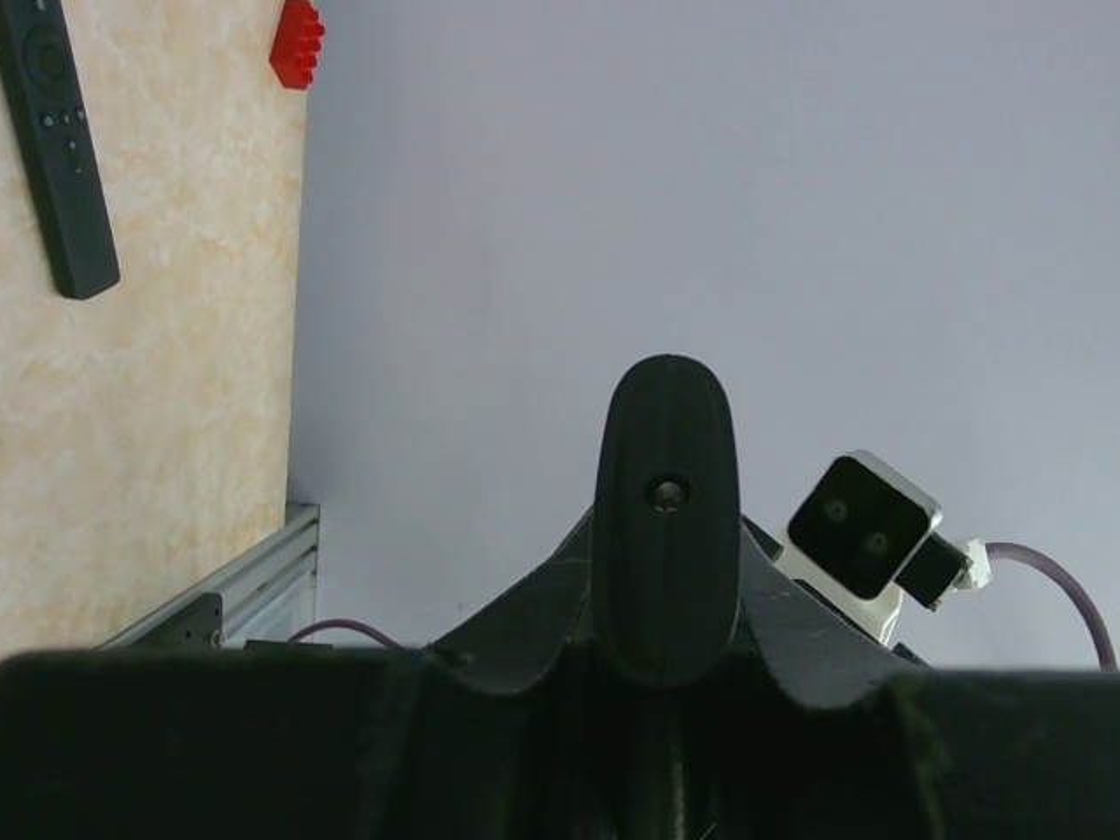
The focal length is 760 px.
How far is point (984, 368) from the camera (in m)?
0.813
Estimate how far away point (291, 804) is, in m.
0.032
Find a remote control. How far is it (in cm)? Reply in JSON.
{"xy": [84, 235], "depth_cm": 39.6}
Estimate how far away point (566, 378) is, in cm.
78.6
